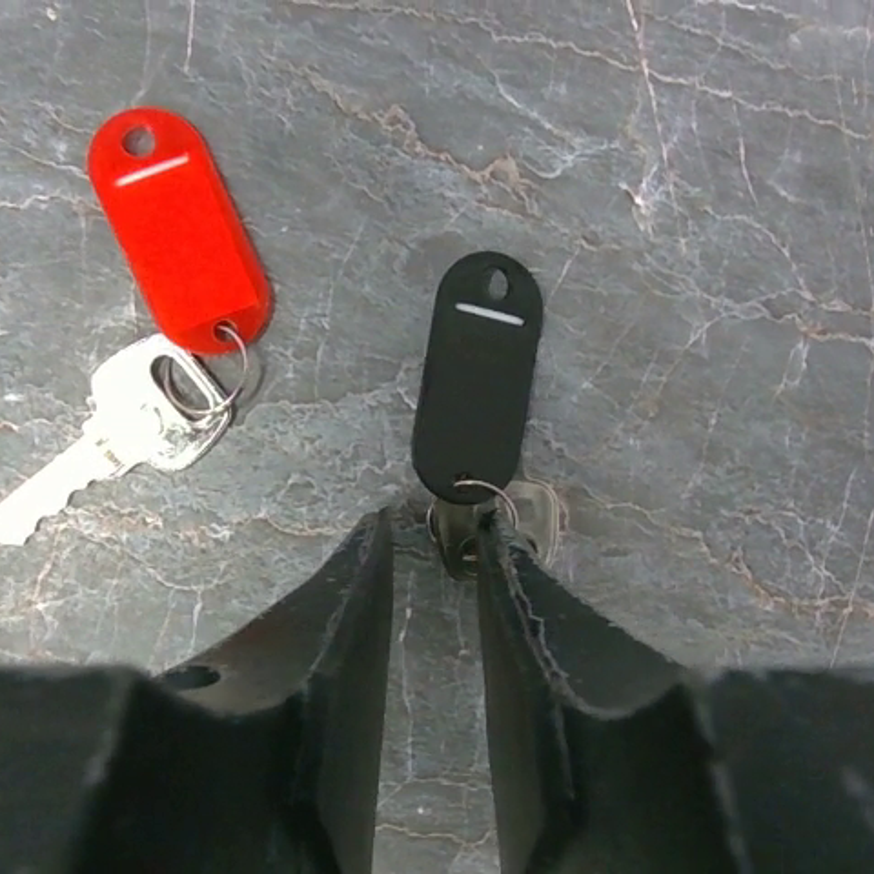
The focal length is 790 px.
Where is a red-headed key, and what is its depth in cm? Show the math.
Pixel: (159, 186)
Endpoints: (124, 111), (235, 350)
Span in the image = sqrt((235 - 124)**2 + (350 - 111)**2) = 264 px
Real span ~ 4.9 cm
Distance from the camera = focal length * real span / span in the image = 790 * 4.9 / 264 = 14.7 cm
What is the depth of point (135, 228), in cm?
14.8
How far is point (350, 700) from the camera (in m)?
0.077
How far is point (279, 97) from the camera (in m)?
0.152
